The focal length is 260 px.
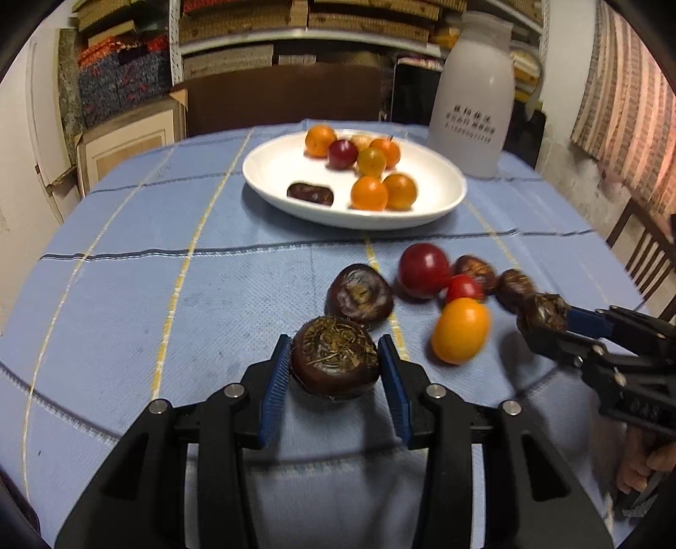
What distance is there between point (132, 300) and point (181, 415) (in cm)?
15.5

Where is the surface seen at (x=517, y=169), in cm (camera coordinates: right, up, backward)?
(39.7, 23.4, -42.2)

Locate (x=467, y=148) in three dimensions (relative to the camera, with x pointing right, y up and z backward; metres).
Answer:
(0.213, 0.207, -0.339)

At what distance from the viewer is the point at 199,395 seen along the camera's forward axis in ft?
0.41

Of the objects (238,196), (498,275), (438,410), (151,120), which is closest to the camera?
(438,410)

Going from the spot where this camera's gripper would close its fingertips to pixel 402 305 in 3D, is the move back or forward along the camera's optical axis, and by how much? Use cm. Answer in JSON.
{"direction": "forward", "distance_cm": 4.9}

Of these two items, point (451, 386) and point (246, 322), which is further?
point (246, 322)

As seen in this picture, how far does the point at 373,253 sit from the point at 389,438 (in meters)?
0.14

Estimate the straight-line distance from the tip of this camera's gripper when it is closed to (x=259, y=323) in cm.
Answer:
5.9

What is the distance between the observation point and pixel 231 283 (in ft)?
0.61

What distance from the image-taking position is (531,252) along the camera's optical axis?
0.783 feet

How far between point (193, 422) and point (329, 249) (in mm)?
172

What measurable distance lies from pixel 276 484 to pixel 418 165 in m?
0.38

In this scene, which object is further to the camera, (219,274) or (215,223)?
(215,223)

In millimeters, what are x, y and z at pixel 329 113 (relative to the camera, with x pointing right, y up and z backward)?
(-20, 699, -944)

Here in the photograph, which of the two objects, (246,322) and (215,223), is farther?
(215,223)

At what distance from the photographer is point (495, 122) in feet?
0.97

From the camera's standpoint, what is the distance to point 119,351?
0.443 ft

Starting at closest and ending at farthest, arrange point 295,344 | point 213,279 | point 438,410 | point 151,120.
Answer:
point 438,410 < point 295,344 < point 213,279 < point 151,120

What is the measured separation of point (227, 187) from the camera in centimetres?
29.0

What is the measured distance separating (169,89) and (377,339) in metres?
1.26

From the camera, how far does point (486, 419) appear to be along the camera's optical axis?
0.07 meters

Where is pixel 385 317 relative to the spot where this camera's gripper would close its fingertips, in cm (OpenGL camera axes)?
(3.1, 1.1, -2.2)

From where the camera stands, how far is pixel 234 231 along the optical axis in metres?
0.23

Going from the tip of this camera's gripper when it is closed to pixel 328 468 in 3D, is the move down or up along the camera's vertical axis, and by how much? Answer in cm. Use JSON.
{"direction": "down", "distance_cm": 6.2}

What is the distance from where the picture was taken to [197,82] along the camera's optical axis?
724 millimetres

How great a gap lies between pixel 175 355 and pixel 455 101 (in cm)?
46.6
